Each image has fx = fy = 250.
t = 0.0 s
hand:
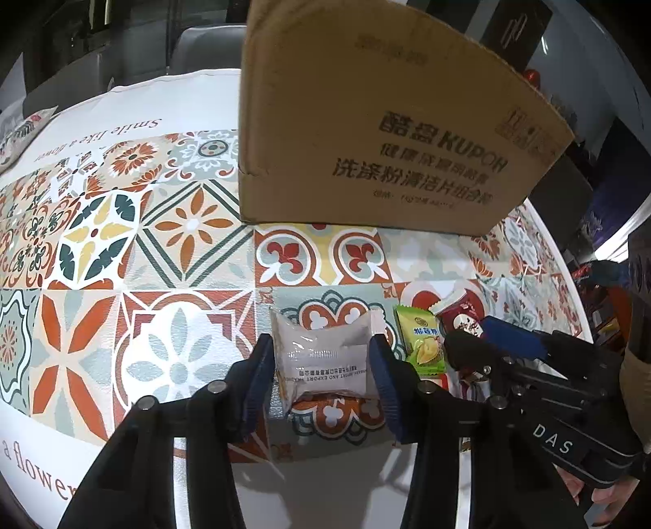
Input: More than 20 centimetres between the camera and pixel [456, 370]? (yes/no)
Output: no
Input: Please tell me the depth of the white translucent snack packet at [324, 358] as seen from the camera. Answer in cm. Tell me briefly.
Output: Roughly 10.8 centimetres.
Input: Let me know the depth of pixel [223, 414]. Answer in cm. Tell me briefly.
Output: The depth is 6.7 centimetres.
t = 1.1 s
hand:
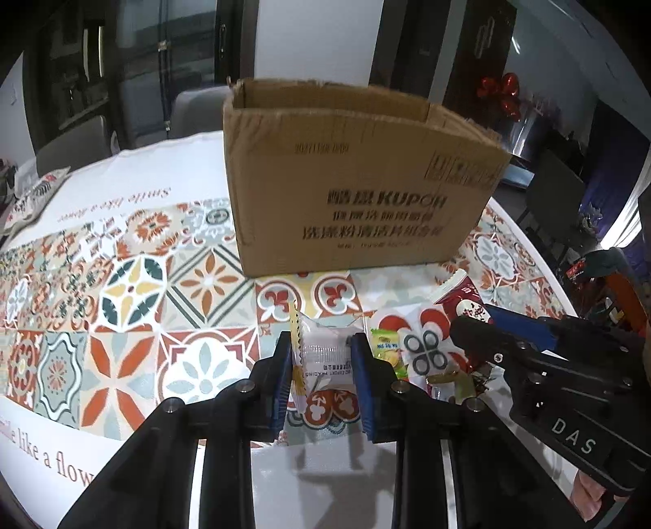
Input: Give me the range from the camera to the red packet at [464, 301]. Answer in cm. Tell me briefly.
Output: It's 13.2 centimetres away.
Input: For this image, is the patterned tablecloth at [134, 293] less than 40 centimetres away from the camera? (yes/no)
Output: yes
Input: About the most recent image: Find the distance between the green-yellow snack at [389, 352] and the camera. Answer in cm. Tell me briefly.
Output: Approximately 18.0 centimetres.
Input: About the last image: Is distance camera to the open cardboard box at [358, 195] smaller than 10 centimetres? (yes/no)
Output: no
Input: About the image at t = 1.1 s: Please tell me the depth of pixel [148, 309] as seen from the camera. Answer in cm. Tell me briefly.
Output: Around 19.0 centimetres.
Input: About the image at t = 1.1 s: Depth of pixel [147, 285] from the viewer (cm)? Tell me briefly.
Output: Approximately 20.6 centimetres.
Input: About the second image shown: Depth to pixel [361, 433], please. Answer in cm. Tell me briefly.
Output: The camera is 15.1 centimetres from pixel [361, 433].
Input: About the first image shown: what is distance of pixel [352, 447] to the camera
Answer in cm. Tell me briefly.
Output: It's roughly 10.9 centimetres from the lens.
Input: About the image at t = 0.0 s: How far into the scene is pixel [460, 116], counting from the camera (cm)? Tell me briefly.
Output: About 9.6 centimetres from the camera.
